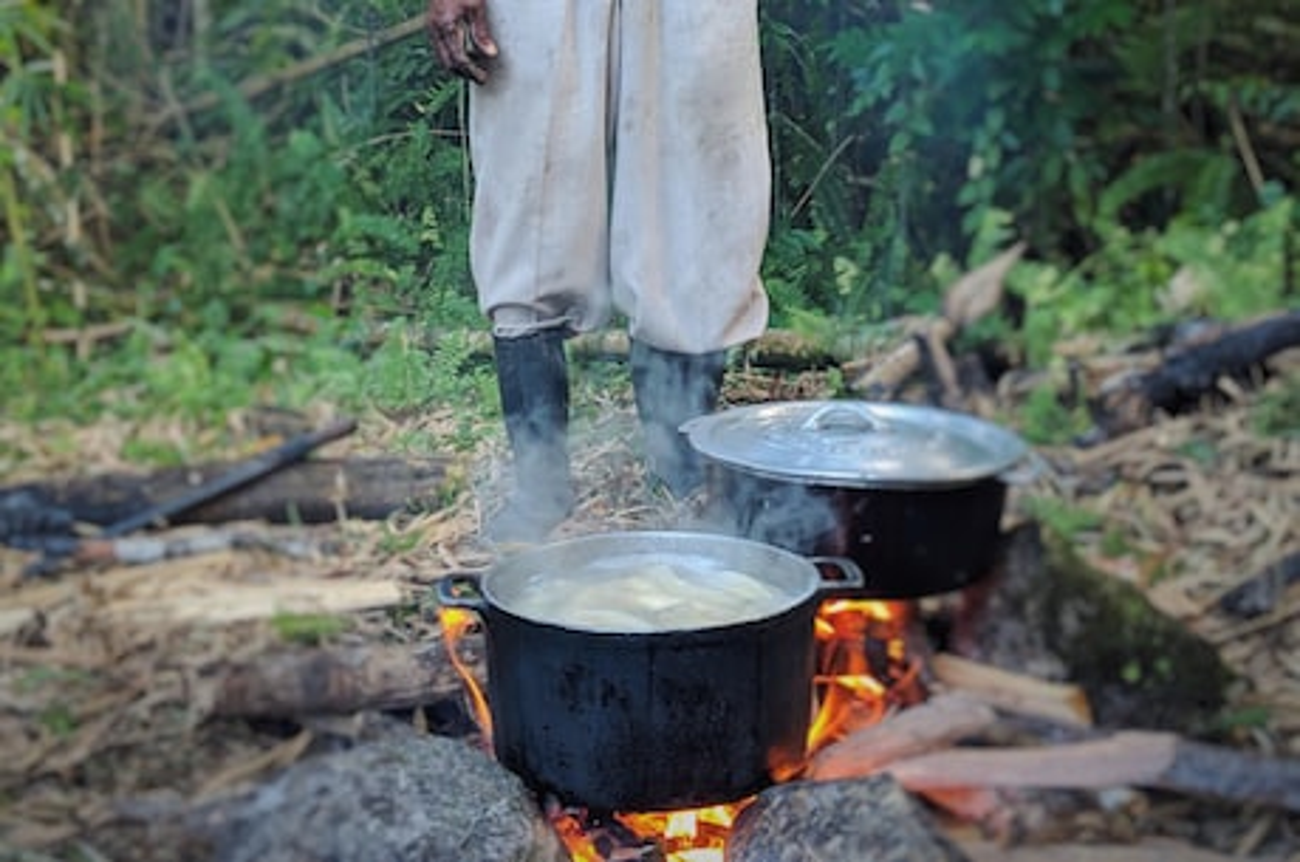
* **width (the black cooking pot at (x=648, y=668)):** 0.30 m
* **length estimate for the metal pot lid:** 0.35 m
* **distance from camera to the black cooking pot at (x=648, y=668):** 2.04 m
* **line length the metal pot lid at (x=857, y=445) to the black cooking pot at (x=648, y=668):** 0.35 m
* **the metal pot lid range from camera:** 2.24 m
